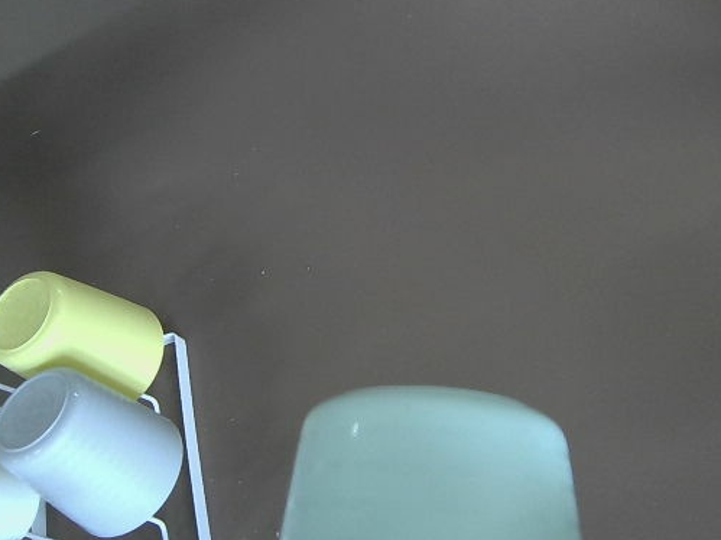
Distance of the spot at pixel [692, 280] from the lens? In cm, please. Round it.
44 centimeters

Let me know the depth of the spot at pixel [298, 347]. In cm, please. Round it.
50 centimeters

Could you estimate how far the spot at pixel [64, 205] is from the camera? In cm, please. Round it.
63 centimeters

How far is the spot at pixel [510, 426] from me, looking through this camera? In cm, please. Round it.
12 centimeters

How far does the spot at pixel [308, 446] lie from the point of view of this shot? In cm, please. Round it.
13 centimeters

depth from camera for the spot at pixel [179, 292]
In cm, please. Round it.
55 centimeters

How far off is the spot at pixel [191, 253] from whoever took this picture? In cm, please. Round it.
57 centimeters

